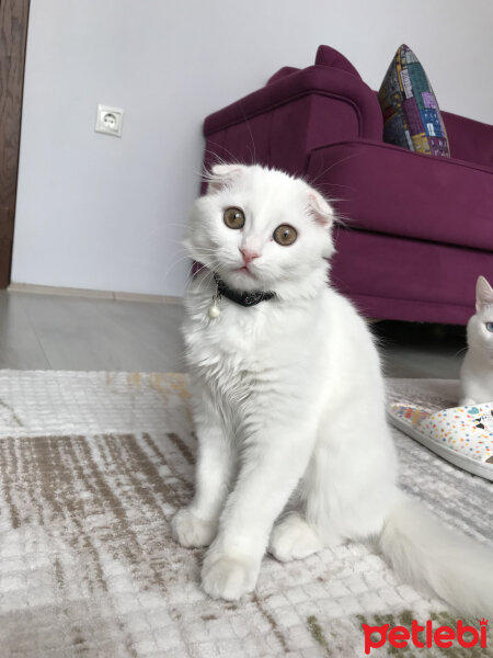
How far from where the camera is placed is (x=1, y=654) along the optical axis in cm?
52

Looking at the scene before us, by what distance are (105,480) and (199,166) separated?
7.07 feet

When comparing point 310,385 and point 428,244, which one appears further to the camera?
point 428,244

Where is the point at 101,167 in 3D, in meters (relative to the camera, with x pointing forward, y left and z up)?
(2.52, 0.70, 0.78)

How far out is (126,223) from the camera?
2.61 metres

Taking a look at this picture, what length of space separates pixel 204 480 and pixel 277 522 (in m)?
0.14

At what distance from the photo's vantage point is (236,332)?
0.74 meters

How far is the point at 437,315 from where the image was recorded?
214 centimetres

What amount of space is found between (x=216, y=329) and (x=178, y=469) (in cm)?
35

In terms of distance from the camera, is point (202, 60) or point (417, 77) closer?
point (417, 77)

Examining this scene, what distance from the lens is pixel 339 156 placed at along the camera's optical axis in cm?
182

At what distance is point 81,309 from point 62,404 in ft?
3.69

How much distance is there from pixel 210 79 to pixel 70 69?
70cm

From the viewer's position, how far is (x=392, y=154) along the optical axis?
1.88 meters

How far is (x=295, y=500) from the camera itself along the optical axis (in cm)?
84

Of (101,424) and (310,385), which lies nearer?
(310,385)

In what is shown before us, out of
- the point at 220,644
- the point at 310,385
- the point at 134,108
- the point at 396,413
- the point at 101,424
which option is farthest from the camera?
the point at 134,108

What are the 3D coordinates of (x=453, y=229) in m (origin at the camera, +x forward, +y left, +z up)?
(2.06, -0.82, 0.39)

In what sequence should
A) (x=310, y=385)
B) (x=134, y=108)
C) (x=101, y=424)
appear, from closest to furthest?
(x=310, y=385) < (x=101, y=424) < (x=134, y=108)

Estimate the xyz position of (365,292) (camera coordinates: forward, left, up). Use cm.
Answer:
(199, -45, 14)

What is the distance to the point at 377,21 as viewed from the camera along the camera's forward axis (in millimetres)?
3090

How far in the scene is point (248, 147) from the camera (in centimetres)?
233

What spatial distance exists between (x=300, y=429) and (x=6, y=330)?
1.35 m
